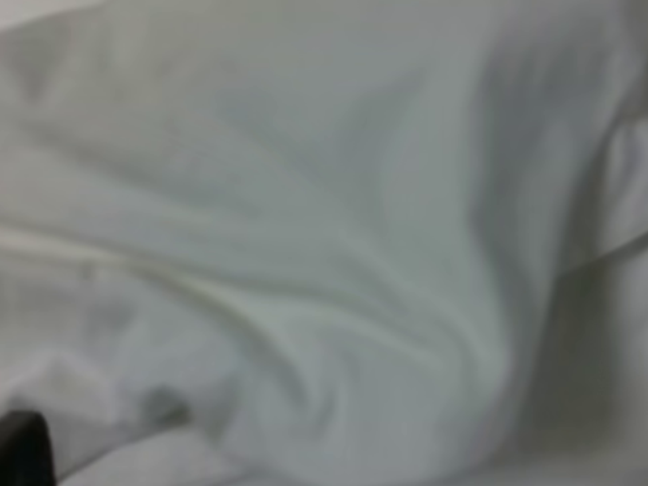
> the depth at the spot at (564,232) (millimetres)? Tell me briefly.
Relative to the camera, the spot at (564,232) sits at a depth of 286 mm.
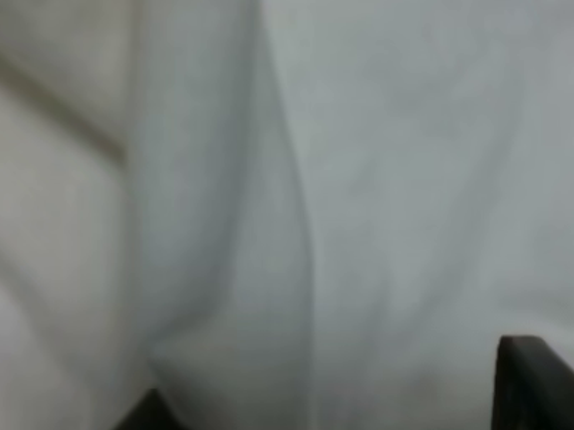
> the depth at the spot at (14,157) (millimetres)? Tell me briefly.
Relative to the camera, the spot at (14,157) sits at a depth of 127 mm.
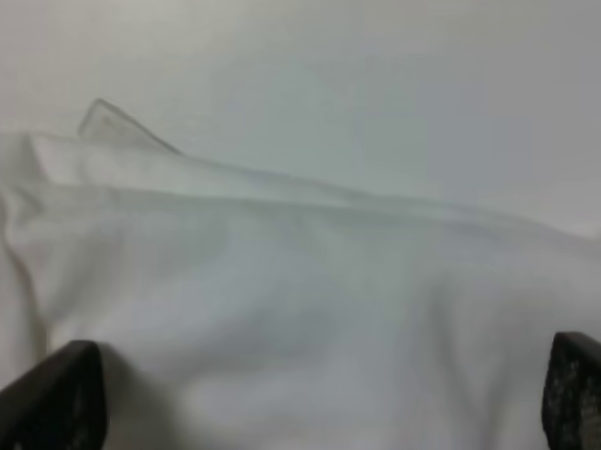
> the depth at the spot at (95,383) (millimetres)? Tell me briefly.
Relative to the camera, the spot at (95,383) sits at a depth of 116 mm.
